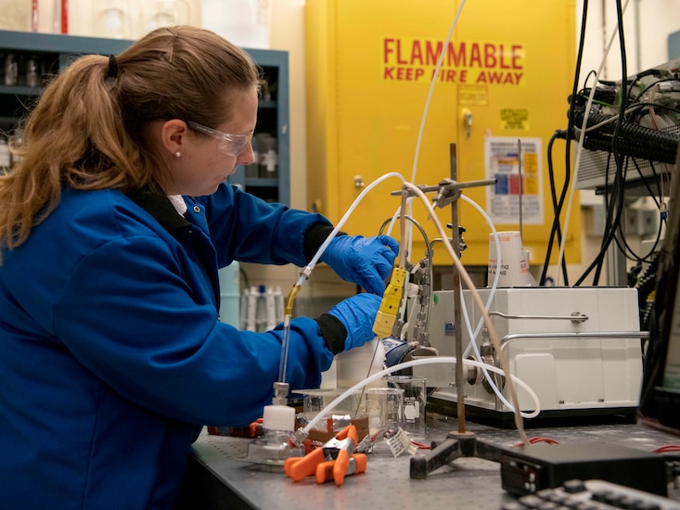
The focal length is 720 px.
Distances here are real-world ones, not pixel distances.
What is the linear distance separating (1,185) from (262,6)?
2.16m

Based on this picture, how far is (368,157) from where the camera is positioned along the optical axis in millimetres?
2970

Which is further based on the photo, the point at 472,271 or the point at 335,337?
the point at 472,271

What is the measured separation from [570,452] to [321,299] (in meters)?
2.58

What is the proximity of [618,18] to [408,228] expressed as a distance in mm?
618

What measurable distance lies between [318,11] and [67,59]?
1.05 metres

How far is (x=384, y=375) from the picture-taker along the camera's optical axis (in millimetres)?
1087

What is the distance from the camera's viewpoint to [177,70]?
1.14 m

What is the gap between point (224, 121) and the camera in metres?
1.21

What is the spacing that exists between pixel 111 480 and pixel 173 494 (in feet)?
0.32

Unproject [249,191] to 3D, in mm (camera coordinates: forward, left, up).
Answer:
(3120, 391, 273)

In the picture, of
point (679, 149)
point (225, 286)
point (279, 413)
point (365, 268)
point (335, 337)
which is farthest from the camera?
point (225, 286)

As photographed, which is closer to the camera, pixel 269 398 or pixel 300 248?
pixel 269 398

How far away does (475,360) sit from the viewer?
1.25 meters

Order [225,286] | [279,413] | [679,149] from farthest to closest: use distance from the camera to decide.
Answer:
1. [225,286]
2. [279,413]
3. [679,149]

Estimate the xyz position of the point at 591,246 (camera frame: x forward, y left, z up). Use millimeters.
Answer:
(3596, -1251, 44)

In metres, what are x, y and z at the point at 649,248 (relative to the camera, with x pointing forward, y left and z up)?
(2.02, -0.87, 0.02)

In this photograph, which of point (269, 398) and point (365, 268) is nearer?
point (269, 398)

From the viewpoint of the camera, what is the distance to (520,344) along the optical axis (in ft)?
4.02

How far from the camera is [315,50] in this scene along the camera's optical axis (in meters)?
3.19

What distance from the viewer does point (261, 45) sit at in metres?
3.09

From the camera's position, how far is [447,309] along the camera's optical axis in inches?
56.5

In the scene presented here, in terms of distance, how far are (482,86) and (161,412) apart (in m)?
2.47
